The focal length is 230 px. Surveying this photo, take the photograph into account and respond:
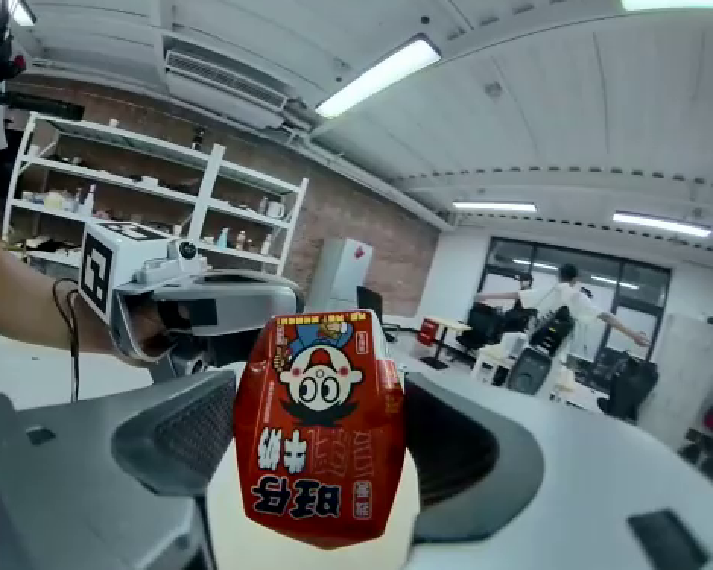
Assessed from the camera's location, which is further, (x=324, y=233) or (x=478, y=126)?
(x=324, y=233)

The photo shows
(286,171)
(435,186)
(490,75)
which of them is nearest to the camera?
(490,75)

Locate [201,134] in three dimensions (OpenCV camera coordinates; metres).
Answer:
(-1.440, -1.427, 1.596)

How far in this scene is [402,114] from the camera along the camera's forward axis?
81.90 inches

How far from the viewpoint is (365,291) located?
275.5 centimetres

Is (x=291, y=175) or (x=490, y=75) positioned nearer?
(x=490, y=75)

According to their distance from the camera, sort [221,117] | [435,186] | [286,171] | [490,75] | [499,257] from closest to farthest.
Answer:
[490,75] → [221,117] → [286,171] → [435,186] → [499,257]

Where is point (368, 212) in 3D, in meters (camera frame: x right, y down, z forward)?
(0.230, -1.250, 3.858)

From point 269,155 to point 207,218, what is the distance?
116.7 centimetres

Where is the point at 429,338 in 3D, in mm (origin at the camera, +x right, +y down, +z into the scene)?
(1536, 1119, 4812)

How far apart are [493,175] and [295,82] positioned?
8.871 ft

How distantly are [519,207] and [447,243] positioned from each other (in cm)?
253.2

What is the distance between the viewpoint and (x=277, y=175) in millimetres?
2722

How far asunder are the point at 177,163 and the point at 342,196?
2387 millimetres

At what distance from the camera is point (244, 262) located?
2747 mm

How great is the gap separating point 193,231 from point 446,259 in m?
5.023

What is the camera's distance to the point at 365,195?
3.736 meters

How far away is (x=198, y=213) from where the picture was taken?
173.8 cm

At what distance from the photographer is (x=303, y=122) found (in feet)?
7.718

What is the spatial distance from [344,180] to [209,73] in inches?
93.46

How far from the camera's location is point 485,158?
2496mm

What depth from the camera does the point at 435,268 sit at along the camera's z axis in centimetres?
542.9

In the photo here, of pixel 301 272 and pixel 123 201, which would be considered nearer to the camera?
pixel 123 201
